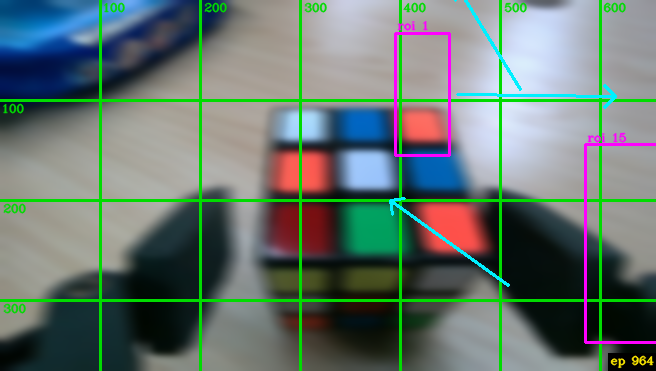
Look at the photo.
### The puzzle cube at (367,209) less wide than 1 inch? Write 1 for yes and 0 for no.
0

